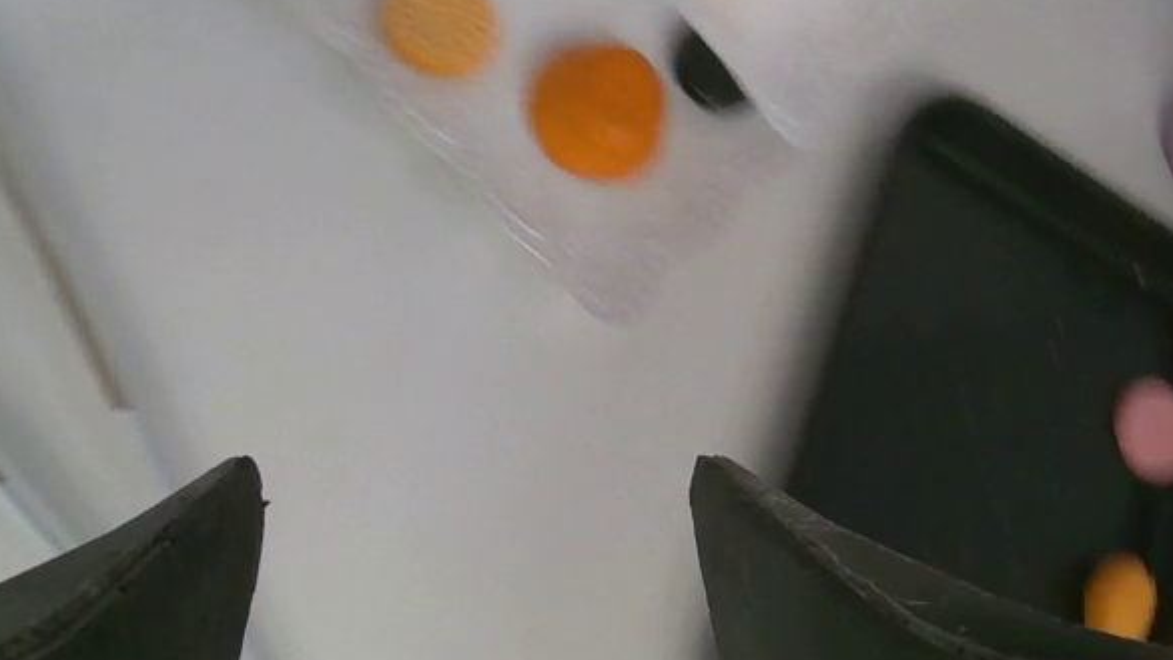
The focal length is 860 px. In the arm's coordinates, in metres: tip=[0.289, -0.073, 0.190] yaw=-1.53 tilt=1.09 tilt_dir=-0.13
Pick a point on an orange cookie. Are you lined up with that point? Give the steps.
Orange cookie: at (438, 19)
Where the gripper would land if it went straight down: (335, 507)
Error right in the image ≈ 0.033 m
Error up in the image ≈ 0.195 m
Image right, in the arm's axes = (cos(yaw), sin(yaw)) = (cos(-1.53), sin(-1.53)) = (0.041, -0.999)
Image up, in the arm's axes = (-sin(yaw), cos(yaw)) = (0.999, 0.041)
Move = error right * image right + error up * image up = 0.033 * (0.041, -0.999) + 0.195 * (0.999, 0.041) = (0.196, -0.025) m
Target = tip + move = (0.289, -0.073) + (0.196, -0.025) = (0.485, -0.098) m
Distance to move = sqrt(0.196^2 + (-0.025)^2) = 0.198 m
Lined up (within 0.02 m)? 0.198 >= 0.02, so no
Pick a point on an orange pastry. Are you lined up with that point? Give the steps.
Orange pastry: at (598, 95)
Where the gripper would land if it went straight down: (335, 507)
Error right in the image ≈ 0.098 m
Error up in the image ≈ 0.166 m
Image right, in the arm's axes = (cos(yaw), sin(yaw)) = (cos(-1.53), sin(-1.53)) = (0.041, -0.999)
Image up, in the arm's axes = (-sin(yaw), cos(yaw)) = (0.999, 0.041)
Move = error right * image right + error up * image up = 0.098 * (0.041, -0.999) + 0.166 * (0.999, 0.041) = (0.170, -0.091) m
Target = tip + move = (0.289, -0.073) + (0.170, -0.091) = (0.459, -0.164) m
Distance to move = sqrt(0.170^2 + (-0.091)^2) = 0.193 m
Lined up (within 0.02 m)? 0.193 >= 0.02, so no
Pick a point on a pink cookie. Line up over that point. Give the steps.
Pink cookie: at (1153, 420)
Where the gripper would land if it went straight down: (335, 507)
Error right in the image ≈ 0.413 m
Error up in the image ≈ 0.045 m
Image right, in the arm's axes = (cos(yaw), sin(yaw)) = (cos(-1.53), sin(-1.53)) = (0.041, -0.999)
Image up, in the arm's axes = (-sin(yaw), cos(yaw)) = (0.999, 0.041)
Move = error right * image right + error up * image up = 0.413 * (0.041, -0.999) + 0.045 * (0.999, 0.041) = (0.062, -0.411) m
Target = tip + move = (0.289, -0.073) + (0.062, -0.411) = (0.351, -0.484) m
Distance to move = sqrt(0.062^2 + (-0.411)^2) = 0.416 m
Lined up before the move (within 0.02 m)? 0.416 >= 0.02, so no
